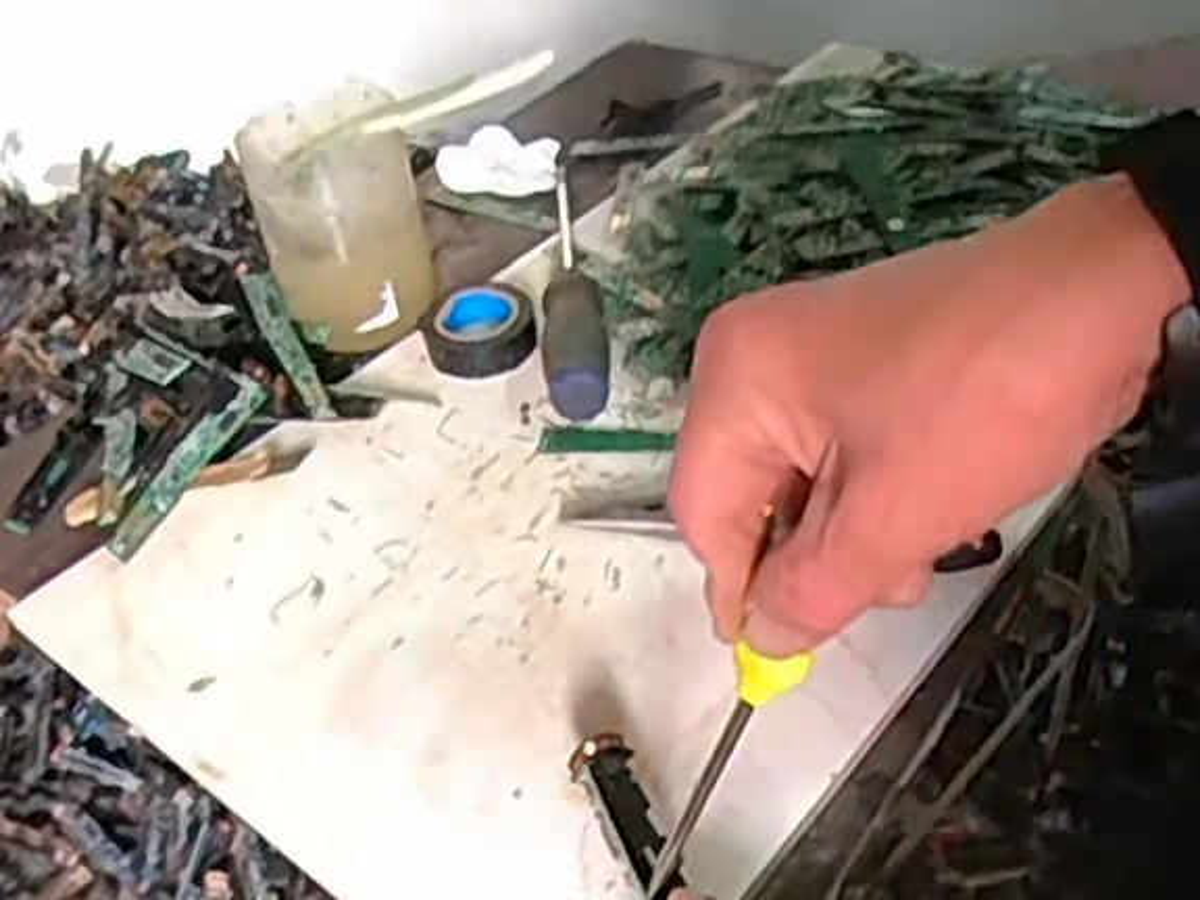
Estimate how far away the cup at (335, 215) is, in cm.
59.5
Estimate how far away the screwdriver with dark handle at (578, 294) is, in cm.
62.6
